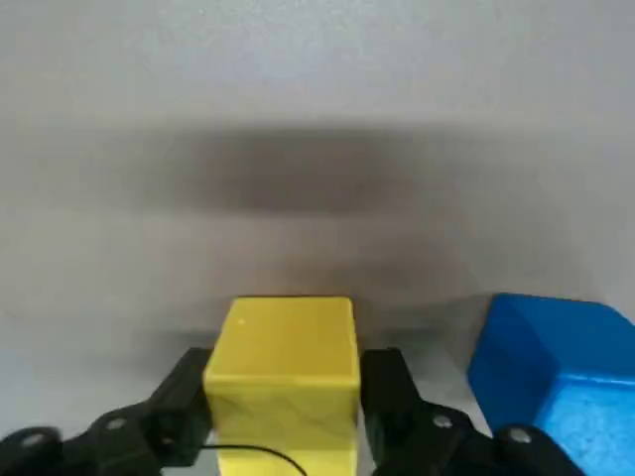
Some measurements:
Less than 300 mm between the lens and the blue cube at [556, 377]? Yes.
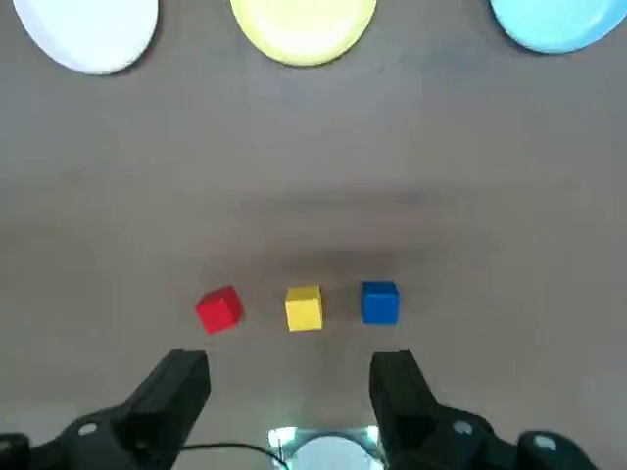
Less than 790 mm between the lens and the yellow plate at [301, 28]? Yes.
